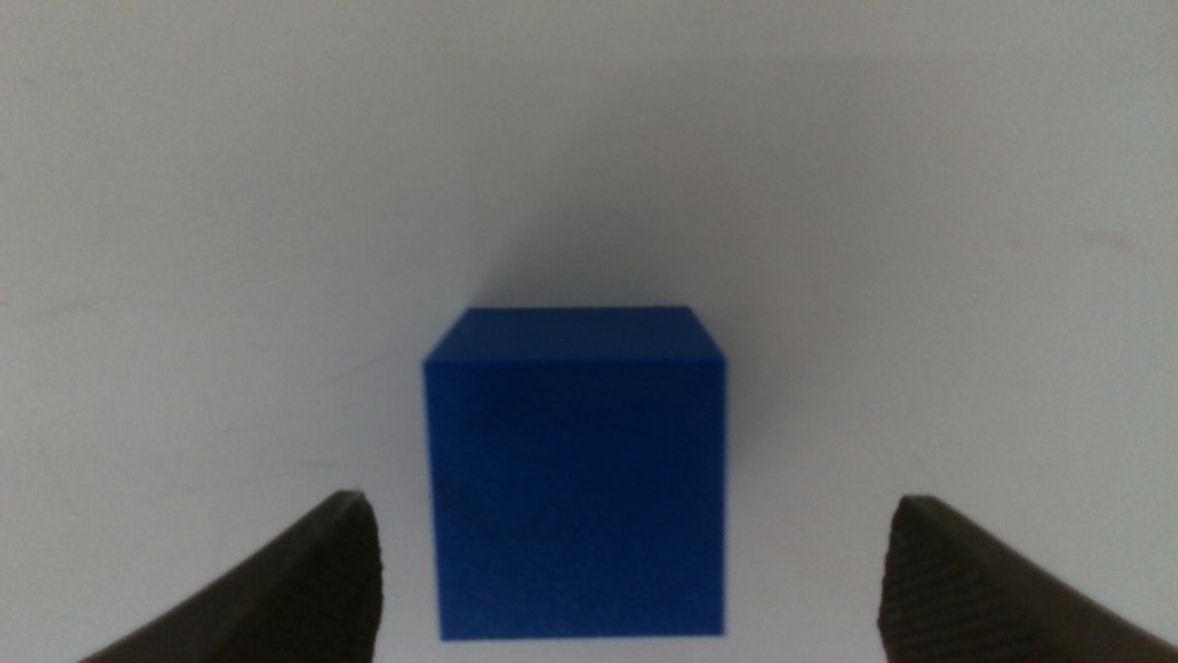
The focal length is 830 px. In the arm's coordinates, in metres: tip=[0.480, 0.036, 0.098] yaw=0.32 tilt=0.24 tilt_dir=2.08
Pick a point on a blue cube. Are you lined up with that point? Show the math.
Blue cube: at (575, 393)
Spot straight below the gripper: (634, 500)
Error right in the image ≈ -0.010 m
Error up in the image ≈ 0.019 m
Image right, in the arm's axes = (cos(yaw), sin(yaw)) = (cos(0.32), sin(0.32)) = (0.949, 0.315)
Image up, in the arm's axes = (-sin(yaw), cos(yaw)) = (-0.315, 0.949)
Move = error right · image right + error up · image up = -0.010 · (0.949, 0.315) + 0.019 · (-0.315, 0.949) = (-0.015, 0.015) m
New position = tip + move = (0.480, 0.036) + (-0.015, 0.015) = (0.465, 0.051) m
Distance to move = √((-0.015)² + 0.015²) = 0.021 m
Lined up (within 0.02 m)? 0.021 ≥ 0.02, so no
